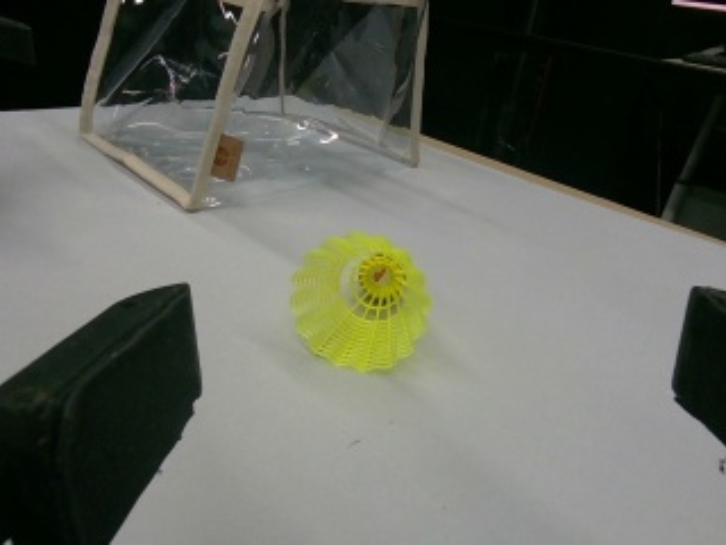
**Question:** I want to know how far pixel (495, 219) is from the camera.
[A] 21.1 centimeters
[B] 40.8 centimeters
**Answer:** [B]

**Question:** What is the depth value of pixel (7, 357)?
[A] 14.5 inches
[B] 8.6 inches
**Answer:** [B]

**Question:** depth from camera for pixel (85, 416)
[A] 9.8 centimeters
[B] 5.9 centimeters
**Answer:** [B]

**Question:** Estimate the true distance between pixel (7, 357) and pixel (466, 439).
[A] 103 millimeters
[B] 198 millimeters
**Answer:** [B]

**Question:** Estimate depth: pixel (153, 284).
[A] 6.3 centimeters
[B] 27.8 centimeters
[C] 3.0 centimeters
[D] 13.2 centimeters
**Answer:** [B]

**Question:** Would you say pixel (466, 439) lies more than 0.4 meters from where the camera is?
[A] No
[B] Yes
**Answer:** [A]

